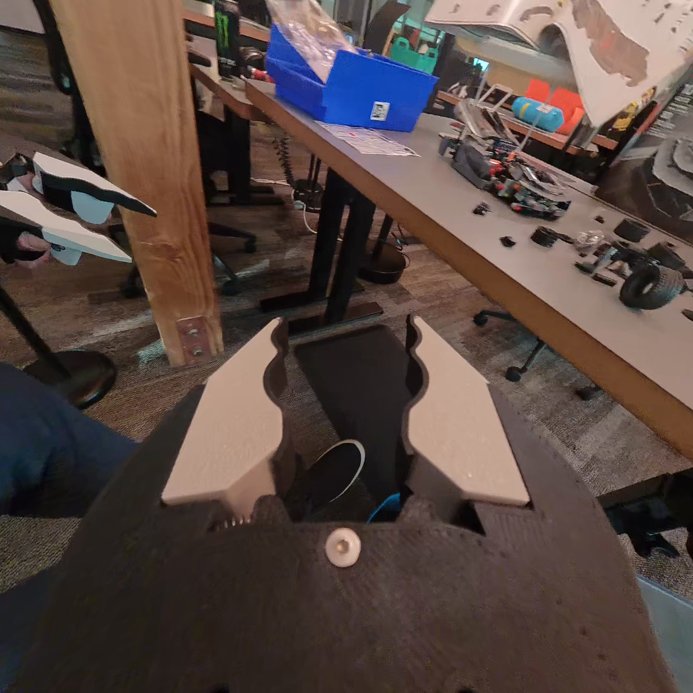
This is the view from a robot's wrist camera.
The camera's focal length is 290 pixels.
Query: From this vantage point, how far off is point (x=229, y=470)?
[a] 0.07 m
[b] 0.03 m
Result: a
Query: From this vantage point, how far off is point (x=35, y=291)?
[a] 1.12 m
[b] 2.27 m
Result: a
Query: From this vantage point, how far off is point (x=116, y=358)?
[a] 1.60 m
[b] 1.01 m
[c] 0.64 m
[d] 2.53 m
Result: b
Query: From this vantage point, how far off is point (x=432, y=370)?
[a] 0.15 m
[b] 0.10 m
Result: b
